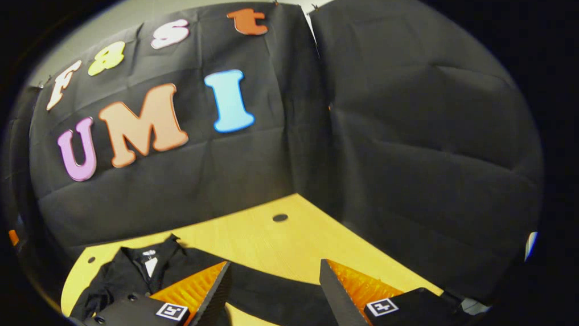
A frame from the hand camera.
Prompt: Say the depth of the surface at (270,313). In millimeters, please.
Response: The surface at (270,313) sits about 240 millimeters away.

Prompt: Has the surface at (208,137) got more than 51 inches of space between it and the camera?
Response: no

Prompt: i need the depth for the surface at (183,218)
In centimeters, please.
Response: About 73.4 centimeters from the camera.

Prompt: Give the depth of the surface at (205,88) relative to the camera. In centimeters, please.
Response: It's 76.5 centimeters away.

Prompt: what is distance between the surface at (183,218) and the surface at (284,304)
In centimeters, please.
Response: It comes to 67.7 centimeters.

